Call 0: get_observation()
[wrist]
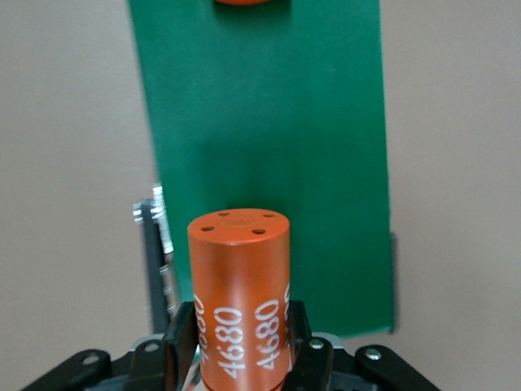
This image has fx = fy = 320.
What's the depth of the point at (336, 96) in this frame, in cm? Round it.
19
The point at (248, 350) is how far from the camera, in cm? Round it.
14
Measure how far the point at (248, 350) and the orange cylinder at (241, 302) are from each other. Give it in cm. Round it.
2
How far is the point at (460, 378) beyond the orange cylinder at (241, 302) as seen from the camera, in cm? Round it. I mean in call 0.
19
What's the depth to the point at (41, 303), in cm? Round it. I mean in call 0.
28
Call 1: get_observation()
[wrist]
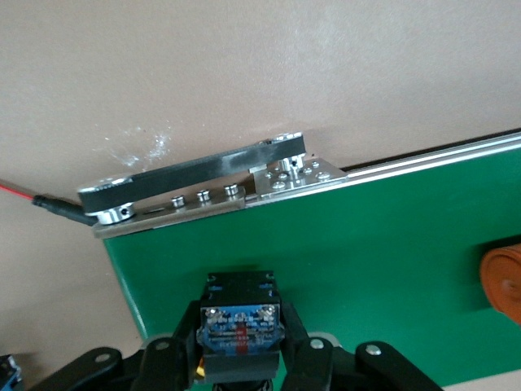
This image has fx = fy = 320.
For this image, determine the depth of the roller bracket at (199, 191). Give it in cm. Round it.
17
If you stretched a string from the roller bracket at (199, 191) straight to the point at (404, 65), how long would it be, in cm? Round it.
16
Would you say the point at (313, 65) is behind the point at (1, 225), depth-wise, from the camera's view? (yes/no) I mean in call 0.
No
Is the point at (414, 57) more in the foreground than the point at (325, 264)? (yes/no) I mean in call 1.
No
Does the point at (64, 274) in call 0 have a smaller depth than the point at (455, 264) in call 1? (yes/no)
No
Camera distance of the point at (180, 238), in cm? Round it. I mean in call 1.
17
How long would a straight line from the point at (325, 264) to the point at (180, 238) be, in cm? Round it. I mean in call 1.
8
